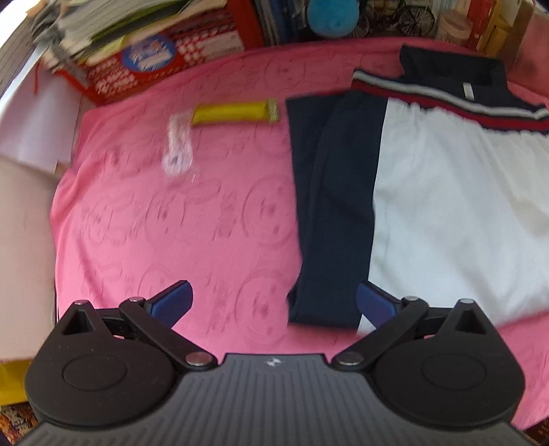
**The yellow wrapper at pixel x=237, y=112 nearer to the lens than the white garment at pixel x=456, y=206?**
No.

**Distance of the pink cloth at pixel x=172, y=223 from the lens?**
25.6cm.

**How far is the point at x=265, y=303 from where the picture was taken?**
21.9cm.

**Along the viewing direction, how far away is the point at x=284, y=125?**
26.1cm.

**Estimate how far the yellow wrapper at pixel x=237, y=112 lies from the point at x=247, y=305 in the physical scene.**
20.2cm.

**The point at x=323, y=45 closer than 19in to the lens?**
Yes.

